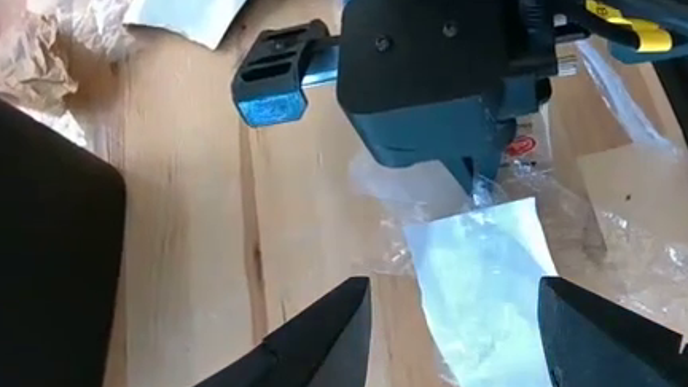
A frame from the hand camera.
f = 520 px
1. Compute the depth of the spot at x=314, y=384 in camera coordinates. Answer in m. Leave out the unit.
0.066
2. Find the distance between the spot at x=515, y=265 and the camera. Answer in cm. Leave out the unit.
24.6
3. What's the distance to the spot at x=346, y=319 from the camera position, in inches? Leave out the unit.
3.3
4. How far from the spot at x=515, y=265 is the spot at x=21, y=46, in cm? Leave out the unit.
38.4
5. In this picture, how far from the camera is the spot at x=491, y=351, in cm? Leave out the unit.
23.6
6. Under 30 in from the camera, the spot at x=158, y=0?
yes
